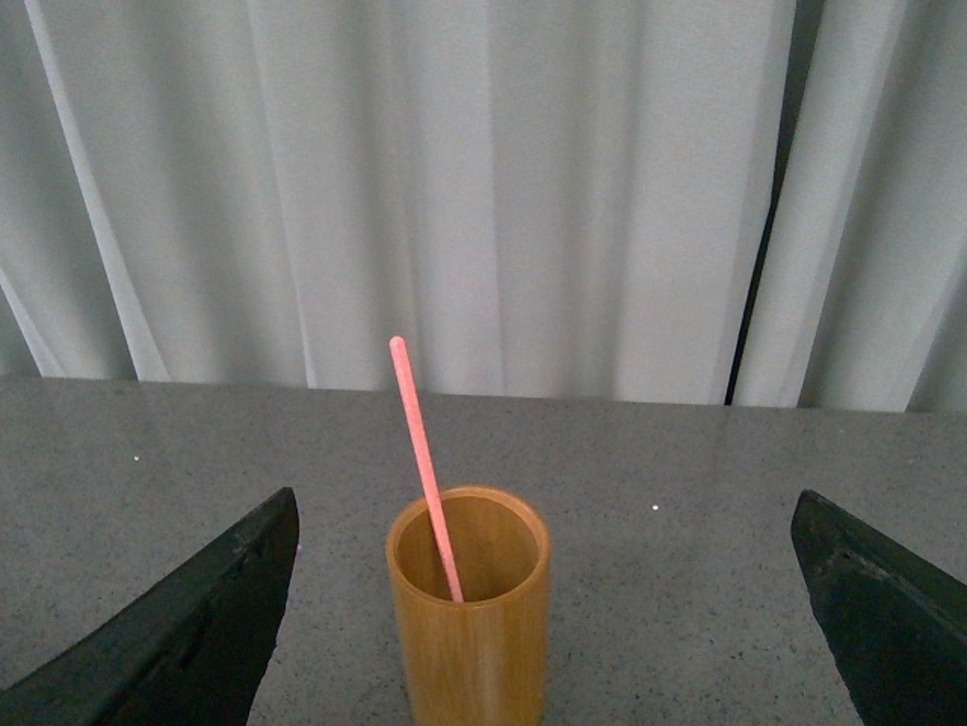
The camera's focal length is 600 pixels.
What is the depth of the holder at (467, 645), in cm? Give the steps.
Real size ≈ 7.1 cm
Edge pixels: (395, 605), (547, 605)
Size in the image = 547 − 395 = 152 px
Distance from the camera = focal length × real size ÷ size in the image = 600 × 7.1 ÷ 152 = 28.0 cm
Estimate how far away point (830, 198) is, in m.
0.508
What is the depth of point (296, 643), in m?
0.386
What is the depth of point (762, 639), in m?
0.385
